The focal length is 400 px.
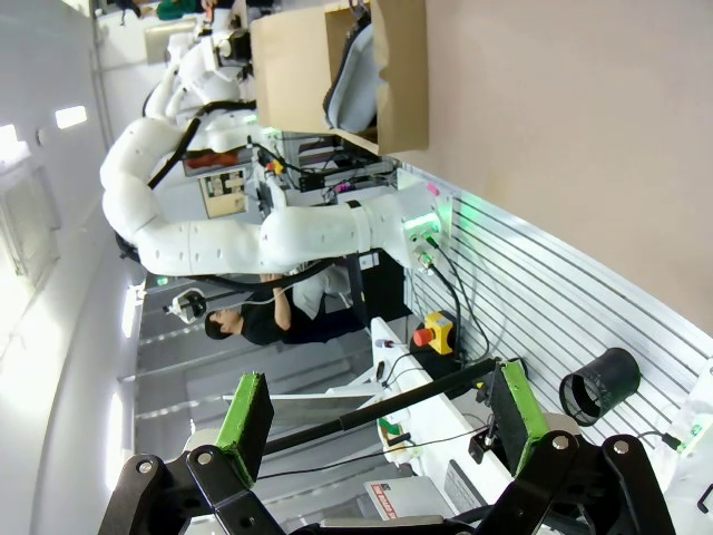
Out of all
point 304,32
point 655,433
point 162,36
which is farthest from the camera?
point 162,36

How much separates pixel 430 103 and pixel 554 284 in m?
0.35

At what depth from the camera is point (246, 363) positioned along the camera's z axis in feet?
13.42

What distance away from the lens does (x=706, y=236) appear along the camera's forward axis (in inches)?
9.12

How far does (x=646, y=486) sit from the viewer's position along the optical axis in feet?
0.23

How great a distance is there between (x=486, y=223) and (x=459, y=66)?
343 millimetres

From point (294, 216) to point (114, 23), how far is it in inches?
240.44

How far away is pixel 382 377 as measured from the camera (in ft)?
3.81

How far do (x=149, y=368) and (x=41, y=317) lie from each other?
1964 mm

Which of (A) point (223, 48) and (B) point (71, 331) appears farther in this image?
(B) point (71, 331)

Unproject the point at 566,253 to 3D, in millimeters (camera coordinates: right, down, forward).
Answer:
(323, -33, 564)

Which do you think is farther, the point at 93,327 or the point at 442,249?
the point at 93,327

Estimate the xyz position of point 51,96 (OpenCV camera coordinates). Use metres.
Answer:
(-2.948, -1.739, 2.875)

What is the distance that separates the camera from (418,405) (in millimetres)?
994

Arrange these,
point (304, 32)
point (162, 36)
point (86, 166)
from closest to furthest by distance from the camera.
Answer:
point (304, 32), point (86, 166), point (162, 36)

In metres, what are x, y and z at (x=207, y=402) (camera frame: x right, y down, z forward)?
(-1.405, 1.213, 3.570)

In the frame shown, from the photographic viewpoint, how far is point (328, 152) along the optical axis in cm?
286.1

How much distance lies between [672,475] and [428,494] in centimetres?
72.3

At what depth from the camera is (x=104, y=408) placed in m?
2.80

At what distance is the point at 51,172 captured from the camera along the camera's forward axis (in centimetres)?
276.0

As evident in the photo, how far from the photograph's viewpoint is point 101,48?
175.29 inches

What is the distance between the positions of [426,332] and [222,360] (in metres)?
3.66

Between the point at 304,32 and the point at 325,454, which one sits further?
the point at 325,454
